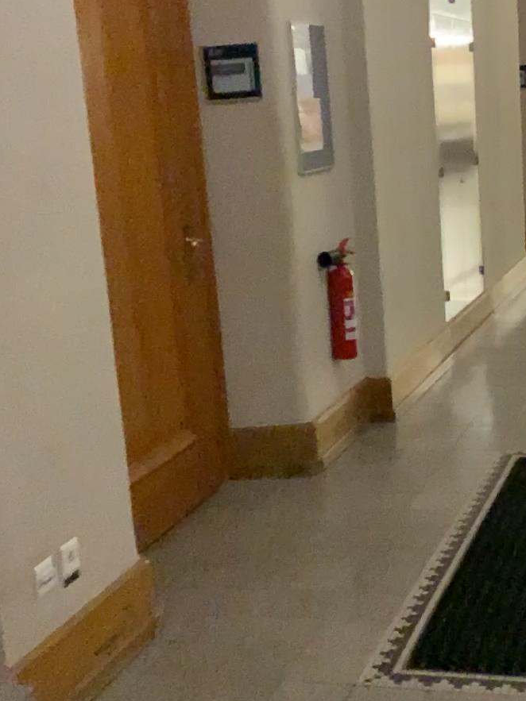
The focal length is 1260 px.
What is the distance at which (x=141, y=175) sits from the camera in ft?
14.4

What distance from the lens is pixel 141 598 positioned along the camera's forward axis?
147 inches

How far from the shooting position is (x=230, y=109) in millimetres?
4983

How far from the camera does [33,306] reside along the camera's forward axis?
3.16 metres

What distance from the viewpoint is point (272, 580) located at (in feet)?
13.3

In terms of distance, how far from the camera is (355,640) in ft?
11.5

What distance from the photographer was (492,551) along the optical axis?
411 cm

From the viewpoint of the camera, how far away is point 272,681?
3.33 metres

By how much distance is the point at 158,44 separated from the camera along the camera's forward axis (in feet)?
14.9
